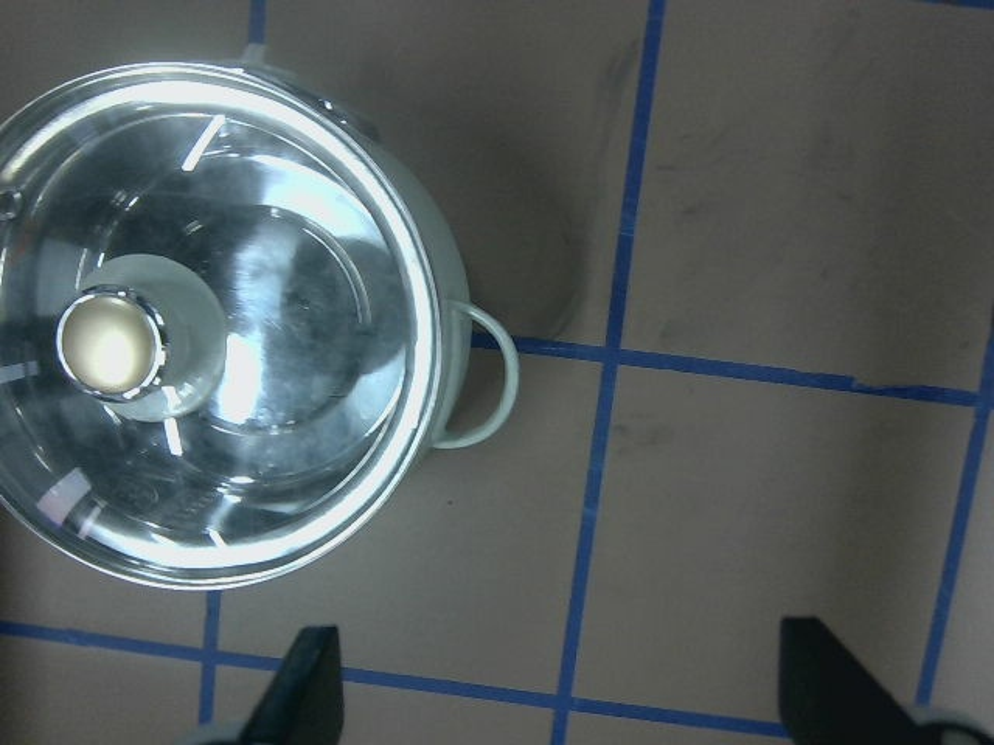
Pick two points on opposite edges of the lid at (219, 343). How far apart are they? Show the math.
True size: about 23.8 cm
Endpoints: (219, 67), (219, 585)
Size in the image = 585 - 67 = 518 px
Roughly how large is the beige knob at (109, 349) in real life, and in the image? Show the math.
True size: about 3.9 cm
Endpoints: (109, 294), (109, 396)
Size in the image = 396 - 294 = 102 px
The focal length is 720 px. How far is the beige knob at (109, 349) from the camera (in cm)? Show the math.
Distance = focal length * true size / size in the image = 720 * 3.9 / 102 = 27.5 cm
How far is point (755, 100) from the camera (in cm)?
43.6
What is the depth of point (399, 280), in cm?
33.7
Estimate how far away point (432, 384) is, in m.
0.34
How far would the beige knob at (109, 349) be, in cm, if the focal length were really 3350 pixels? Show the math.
Distance = focal length * true size / size in the image = 3350 * 3.9 / 102 = 128.1 cm
